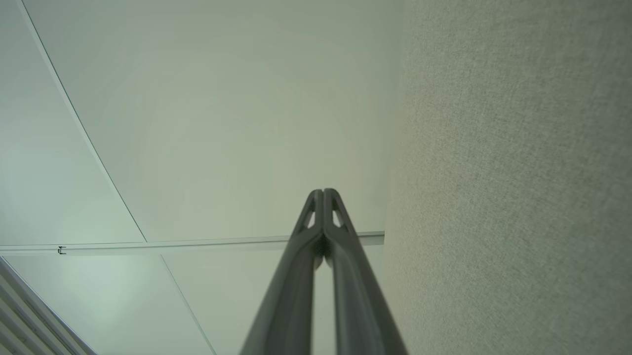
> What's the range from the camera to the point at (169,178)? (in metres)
Around 0.751 m.
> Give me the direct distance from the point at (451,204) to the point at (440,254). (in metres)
Just about 0.054 m.
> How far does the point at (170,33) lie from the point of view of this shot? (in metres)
About 0.556 m from the camera.
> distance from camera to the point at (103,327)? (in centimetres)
Its depth is about 113.6 cm.
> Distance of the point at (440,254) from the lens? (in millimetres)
I'd say 221 mm.
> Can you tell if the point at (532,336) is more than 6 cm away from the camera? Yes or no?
Yes.
